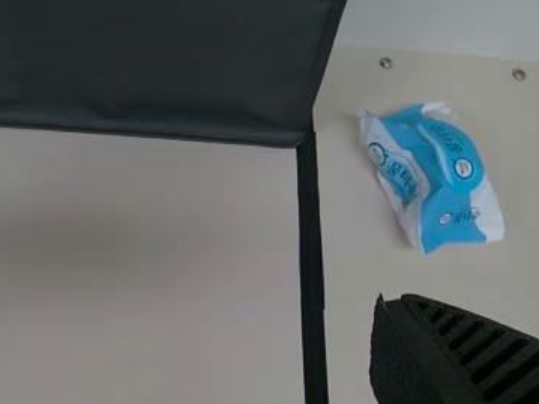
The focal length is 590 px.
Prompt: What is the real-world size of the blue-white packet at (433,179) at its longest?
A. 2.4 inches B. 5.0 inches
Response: B. 5.0 inches

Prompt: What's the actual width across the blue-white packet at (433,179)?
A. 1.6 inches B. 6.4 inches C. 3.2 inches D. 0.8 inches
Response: C. 3.2 inches

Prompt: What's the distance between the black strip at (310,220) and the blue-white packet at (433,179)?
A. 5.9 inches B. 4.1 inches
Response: B. 4.1 inches

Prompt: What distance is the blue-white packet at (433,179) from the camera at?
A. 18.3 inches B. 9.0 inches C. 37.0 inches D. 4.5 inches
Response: A. 18.3 inches

